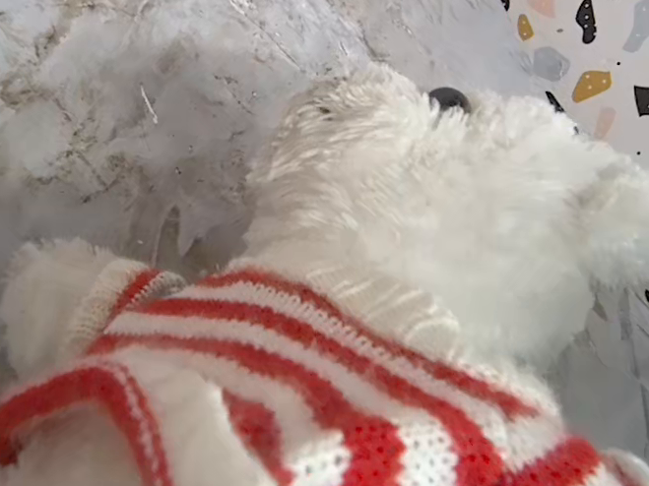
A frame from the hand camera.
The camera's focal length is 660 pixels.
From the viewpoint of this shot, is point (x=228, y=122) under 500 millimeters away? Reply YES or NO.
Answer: YES
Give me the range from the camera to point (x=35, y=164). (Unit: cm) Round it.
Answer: 24 centimeters
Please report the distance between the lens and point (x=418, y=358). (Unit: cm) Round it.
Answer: 14 centimeters
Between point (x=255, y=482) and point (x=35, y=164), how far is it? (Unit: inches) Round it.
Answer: 8 inches
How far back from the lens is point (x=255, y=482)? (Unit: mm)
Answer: 88 millimeters
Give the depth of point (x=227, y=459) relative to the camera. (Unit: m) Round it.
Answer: 0.09 meters
